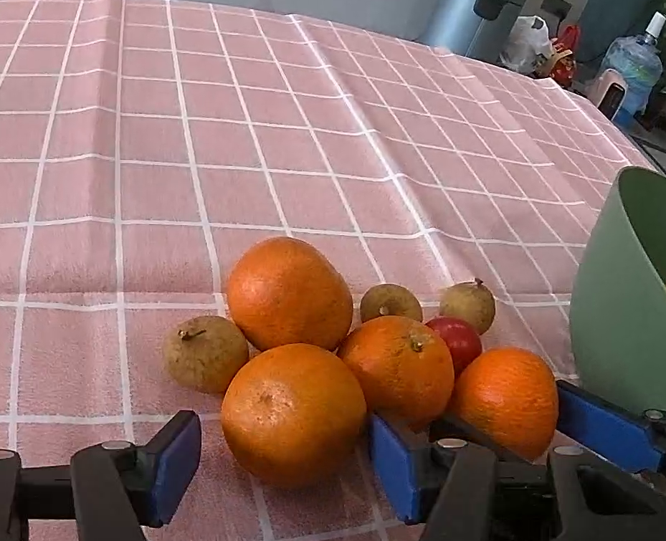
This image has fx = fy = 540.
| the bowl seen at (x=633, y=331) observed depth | 18.8 cm. |
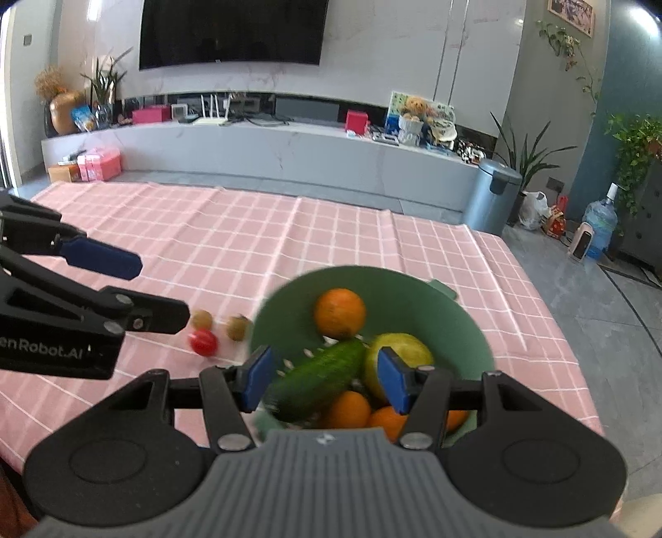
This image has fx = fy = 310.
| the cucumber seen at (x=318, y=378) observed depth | 19.8 cm. |
